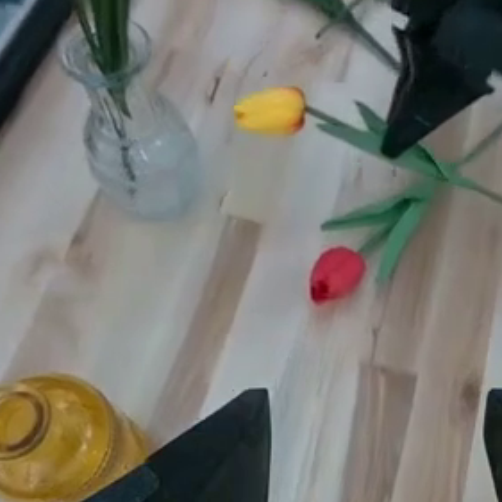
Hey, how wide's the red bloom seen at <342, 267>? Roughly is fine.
The span of the red bloom seen at <342, 267> from edge to edge is 3 cm.
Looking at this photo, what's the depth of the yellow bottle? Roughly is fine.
The yellow bottle appears at a camera distance of 26 cm.
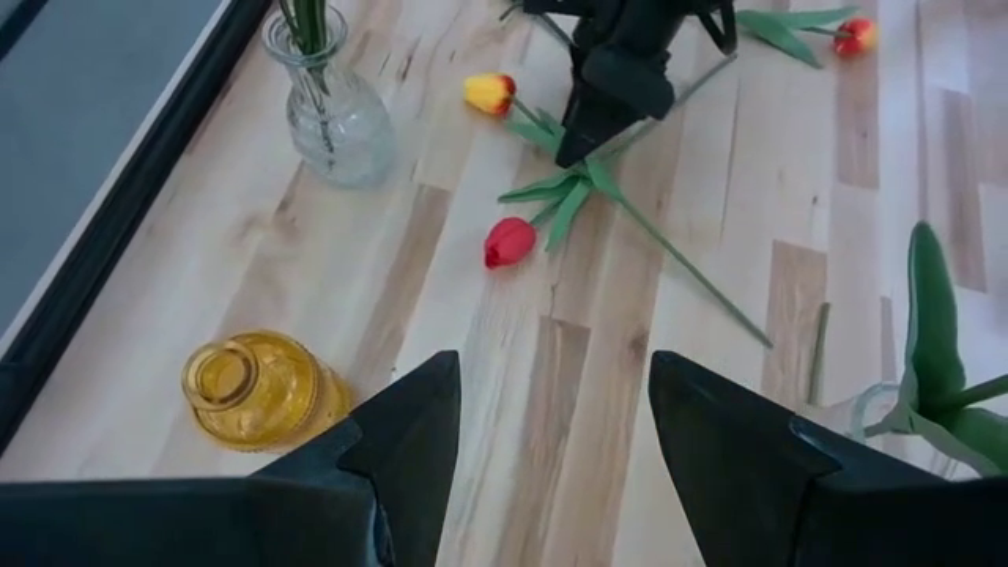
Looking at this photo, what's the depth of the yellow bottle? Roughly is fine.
The yellow bottle appears at a camera distance of 25 cm.
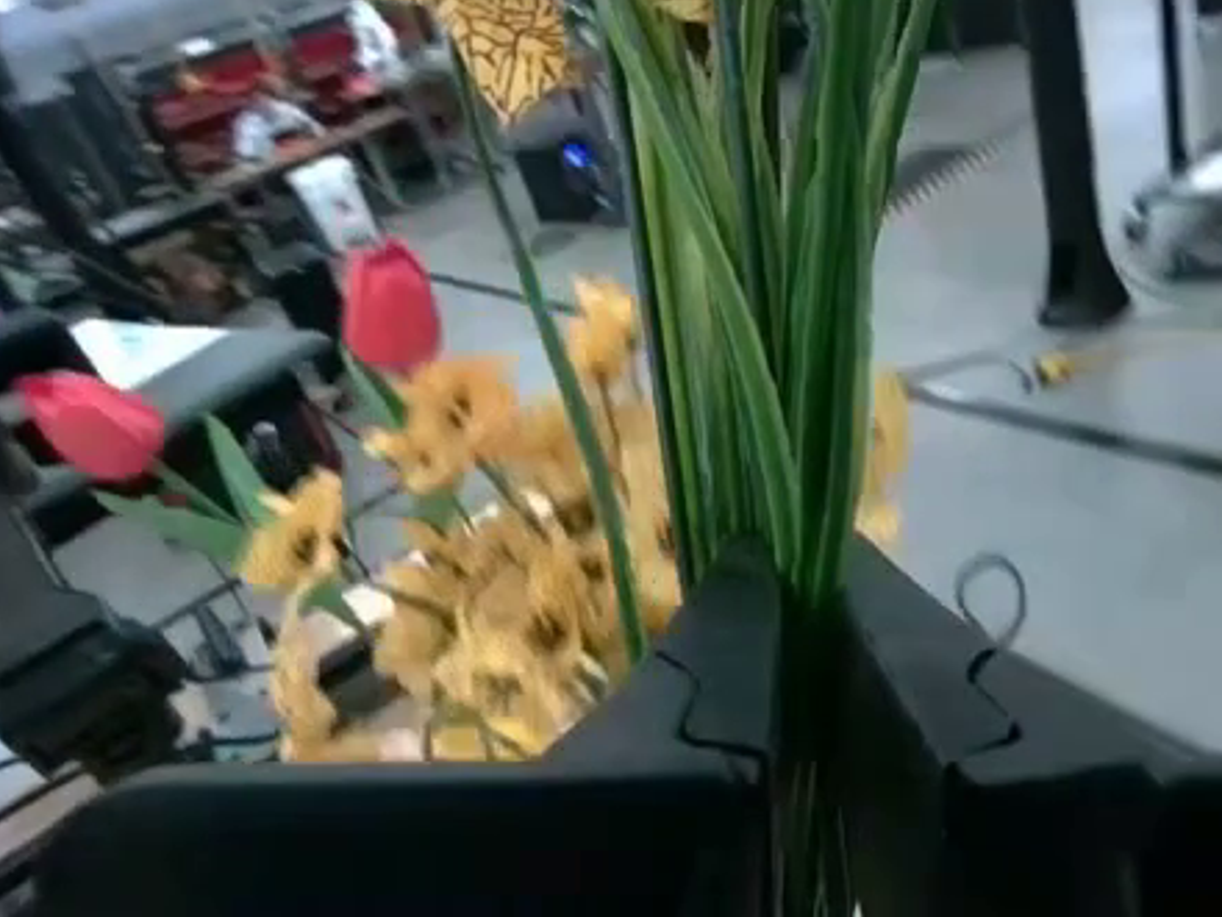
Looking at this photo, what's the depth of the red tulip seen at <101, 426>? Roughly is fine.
The red tulip seen at <101, 426> appears at a camera distance of 36 cm.
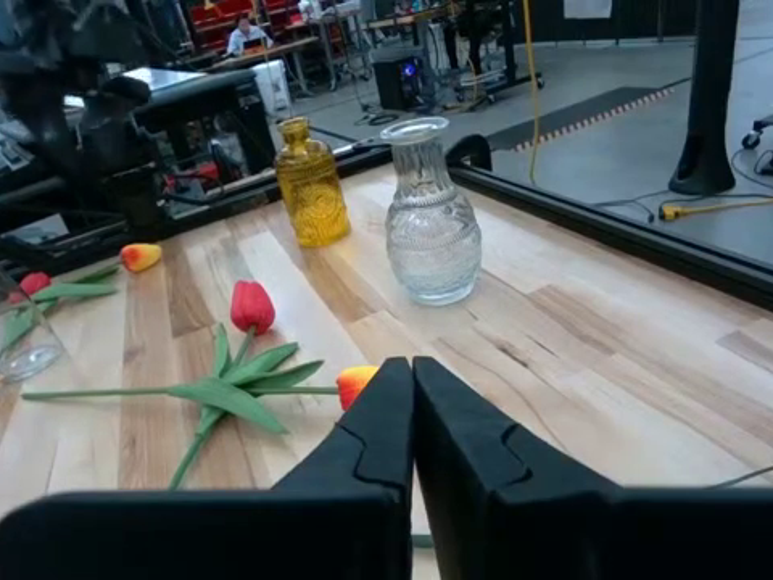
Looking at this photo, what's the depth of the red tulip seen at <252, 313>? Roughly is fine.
The red tulip seen at <252, 313> appears at a camera distance of 41 cm.
